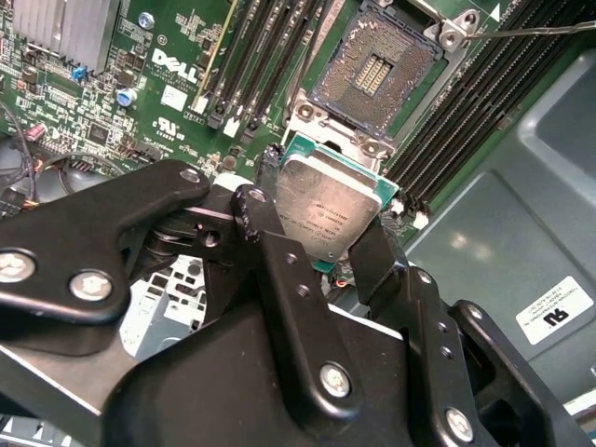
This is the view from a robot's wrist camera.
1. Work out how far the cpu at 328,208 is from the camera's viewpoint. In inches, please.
It's 5.7 inches away.
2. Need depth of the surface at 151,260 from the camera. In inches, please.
Looks like 4.1 inches.
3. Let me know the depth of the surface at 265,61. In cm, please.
It's about 20.2 centimetres away.
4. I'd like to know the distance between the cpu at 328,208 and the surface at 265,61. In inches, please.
About 4.1 inches, straight-line.
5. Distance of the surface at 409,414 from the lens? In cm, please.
About 7.4 centimetres from the camera.
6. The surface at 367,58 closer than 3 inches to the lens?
no
